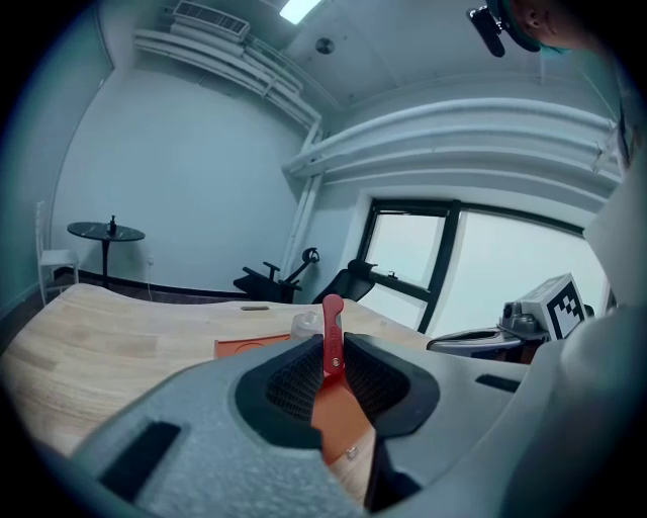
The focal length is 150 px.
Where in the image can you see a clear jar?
(307, 325)

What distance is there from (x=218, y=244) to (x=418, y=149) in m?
2.282

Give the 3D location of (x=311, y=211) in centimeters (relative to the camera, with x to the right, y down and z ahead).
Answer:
(-22.3, -68.7, 214.6)

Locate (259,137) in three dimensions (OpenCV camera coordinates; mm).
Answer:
(-911, -1641, 1627)

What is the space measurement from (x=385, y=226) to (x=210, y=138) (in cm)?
232.0

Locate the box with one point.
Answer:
[252,346]

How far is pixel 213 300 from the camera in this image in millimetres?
1647

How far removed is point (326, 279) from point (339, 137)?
1448 mm

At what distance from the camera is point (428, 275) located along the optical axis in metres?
1.271

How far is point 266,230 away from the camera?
2.041m

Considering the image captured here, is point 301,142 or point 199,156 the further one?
point 301,142

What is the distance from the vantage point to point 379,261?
5.430 ft

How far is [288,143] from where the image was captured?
1.914m

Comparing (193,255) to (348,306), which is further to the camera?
(193,255)

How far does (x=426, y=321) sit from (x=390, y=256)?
73.5 cm

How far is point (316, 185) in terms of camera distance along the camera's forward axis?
1.879 metres

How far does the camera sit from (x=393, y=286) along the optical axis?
145.1 cm

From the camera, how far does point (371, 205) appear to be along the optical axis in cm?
173.5

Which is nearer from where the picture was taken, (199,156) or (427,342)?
(427,342)
